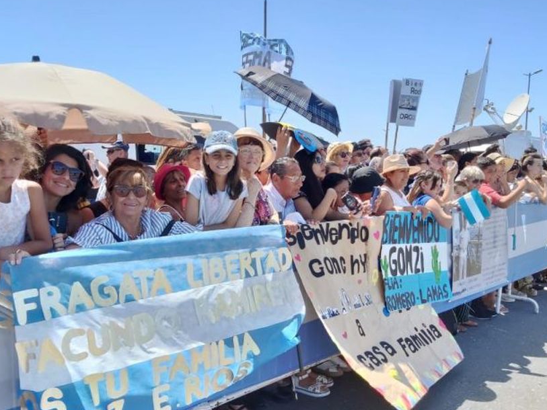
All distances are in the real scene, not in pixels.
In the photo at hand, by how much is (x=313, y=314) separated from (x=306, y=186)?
1.22 metres

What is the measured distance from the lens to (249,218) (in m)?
3.41

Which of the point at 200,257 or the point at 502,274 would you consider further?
the point at 502,274

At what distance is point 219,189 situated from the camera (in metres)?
3.34

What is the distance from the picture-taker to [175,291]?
251 centimetres

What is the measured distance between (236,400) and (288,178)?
181 centimetres

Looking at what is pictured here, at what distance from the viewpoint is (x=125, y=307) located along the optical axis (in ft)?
7.56

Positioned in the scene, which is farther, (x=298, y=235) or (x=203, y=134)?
(x=203, y=134)

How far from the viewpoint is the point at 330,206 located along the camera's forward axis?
4.04 meters

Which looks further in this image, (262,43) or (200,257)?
(262,43)

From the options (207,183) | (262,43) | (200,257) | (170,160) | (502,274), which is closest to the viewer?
(200,257)

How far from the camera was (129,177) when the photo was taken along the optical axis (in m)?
2.75

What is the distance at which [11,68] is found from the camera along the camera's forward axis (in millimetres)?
3152

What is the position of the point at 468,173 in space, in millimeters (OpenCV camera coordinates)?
(2269, -370, 5475)

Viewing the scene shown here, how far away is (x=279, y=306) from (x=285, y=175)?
126cm

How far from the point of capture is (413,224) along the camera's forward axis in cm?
430

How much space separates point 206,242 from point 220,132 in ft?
3.05

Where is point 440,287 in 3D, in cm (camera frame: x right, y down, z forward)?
(164, 81, 458)

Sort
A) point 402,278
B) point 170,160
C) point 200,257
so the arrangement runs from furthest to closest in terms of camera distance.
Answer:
point 170,160 > point 402,278 > point 200,257

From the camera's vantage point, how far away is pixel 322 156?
4.45 metres

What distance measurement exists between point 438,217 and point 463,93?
940cm

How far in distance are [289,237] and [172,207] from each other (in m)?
0.96

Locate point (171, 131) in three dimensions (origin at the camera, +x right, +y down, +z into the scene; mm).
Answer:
(-725, -521, 3290)
